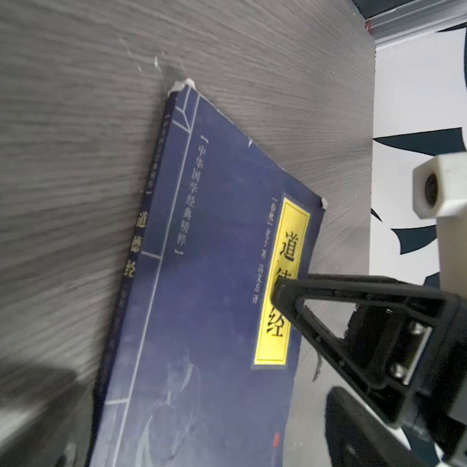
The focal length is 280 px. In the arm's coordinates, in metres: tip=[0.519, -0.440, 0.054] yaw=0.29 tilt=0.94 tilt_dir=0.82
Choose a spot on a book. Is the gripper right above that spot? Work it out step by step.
Book: pixel (200, 356)
Spot straight below the gripper: (146, 381)
Gap right in the picture ≈ 0.030 m
Gap up in the picture ≈ 0.000 m
Picture right, in the arm's axes = (cos(yaw), sin(yaw)) = (cos(0.29), sin(0.29)) = (0.958, 0.286)
Picture up, in the arm's axes = (-sin(yaw), cos(yaw)) = (-0.286, 0.958)
Move = gap right × picture right + gap up × picture up = 0.030 × (0.958, 0.286) + 0.000 × (-0.286, 0.958) = (0.029, 0.009) m
Target = tip + move = (0.519, -0.440) + (0.029, 0.009) = (0.548, -0.431) m
Length of the move = √(0.029² + 0.009²) = 0.030 m
Lined up (within 0.02 m)? 0.030 ≥ 0.02, so no
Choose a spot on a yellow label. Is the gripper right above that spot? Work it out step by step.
Yellow label: pixel (294, 218)
Spot straight below the gripper: (146, 381)
Gap right in the picture ≈ 0.117 m
Gap up in the picture ≈ 0.063 m
Picture right, in the arm's axes = (cos(yaw), sin(yaw)) = (cos(0.29), sin(0.29)) = (0.958, 0.286)
Picture up, in the arm's axes = (-sin(yaw), cos(yaw)) = (-0.286, 0.958)
Move = gap right × picture right + gap up × picture up = 0.117 × (0.958, 0.286) + 0.063 × (-0.286, 0.958) = (0.094, 0.094) m
Target = tip + move = (0.519, -0.440) + (0.094, 0.094) = (0.613, -0.346) m
Length of the move = √(0.094² + 0.094²) = 0.133 m
Lined up (within 0.02 m)? 0.133 ≥ 0.02, so no
